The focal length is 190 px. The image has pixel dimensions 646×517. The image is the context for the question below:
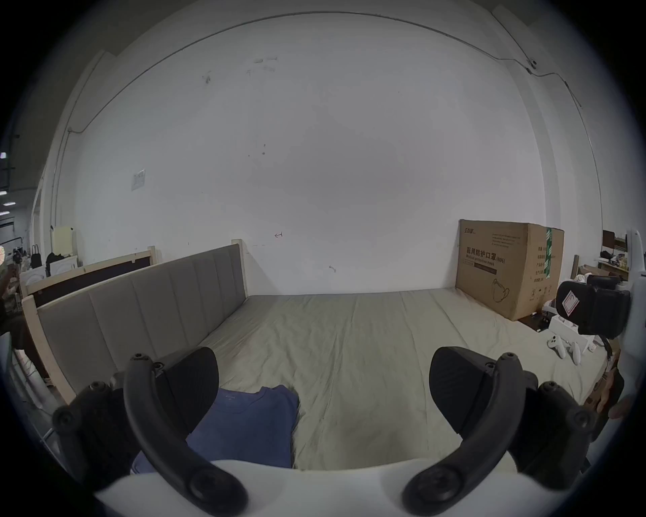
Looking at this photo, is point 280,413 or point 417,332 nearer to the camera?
point 280,413

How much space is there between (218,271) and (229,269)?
0.119 m

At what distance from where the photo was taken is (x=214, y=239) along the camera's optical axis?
46.82 inches

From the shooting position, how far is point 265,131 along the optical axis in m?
1.047

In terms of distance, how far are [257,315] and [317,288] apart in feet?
1.450

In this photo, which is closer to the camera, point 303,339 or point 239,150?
point 303,339

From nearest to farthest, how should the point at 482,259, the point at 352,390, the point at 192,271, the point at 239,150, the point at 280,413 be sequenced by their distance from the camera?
the point at 280,413 < the point at 352,390 < the point at 192,271 < the point at 482,259 < the point at 239,150

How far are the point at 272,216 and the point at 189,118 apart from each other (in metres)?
1.171

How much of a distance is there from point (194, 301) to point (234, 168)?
898mm

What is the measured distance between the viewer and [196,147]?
1.067 m

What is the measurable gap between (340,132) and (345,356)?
122.1 cm

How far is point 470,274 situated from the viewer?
1.035m

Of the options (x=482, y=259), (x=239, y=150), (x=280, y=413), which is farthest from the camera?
(x=239, y=150)

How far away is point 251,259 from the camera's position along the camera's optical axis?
120.5cm

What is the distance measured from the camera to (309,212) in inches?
44.97

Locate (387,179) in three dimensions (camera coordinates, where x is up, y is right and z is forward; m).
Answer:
(0.497, 0.403, 1.088)

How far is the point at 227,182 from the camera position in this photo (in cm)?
111.7

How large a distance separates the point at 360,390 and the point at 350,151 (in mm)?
1203

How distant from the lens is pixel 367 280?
120.8 cm

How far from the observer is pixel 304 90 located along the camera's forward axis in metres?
0.978

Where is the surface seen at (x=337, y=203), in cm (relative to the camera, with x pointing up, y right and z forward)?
(34.0, 8.7, 112.7)

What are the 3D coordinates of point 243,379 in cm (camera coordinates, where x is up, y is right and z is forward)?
(-36.7, -24.5, 47.8)
